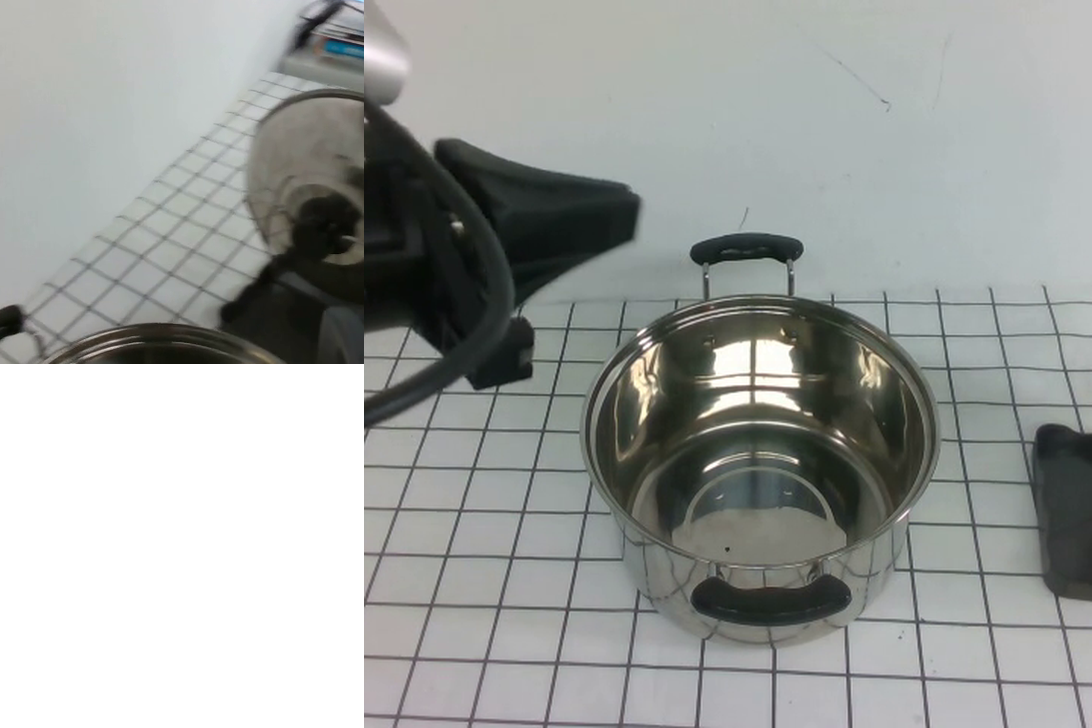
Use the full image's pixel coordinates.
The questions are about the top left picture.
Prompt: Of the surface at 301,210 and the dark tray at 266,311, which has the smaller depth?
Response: the surface at 301,210

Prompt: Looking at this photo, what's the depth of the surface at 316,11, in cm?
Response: 121.3 centimeters

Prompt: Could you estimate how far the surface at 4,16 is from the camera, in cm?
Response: 47.8 centimeters

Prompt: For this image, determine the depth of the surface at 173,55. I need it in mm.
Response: 754 millimeters

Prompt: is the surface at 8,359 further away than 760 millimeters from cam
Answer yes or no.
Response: no

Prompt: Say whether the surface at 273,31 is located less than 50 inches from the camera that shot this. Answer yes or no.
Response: yes

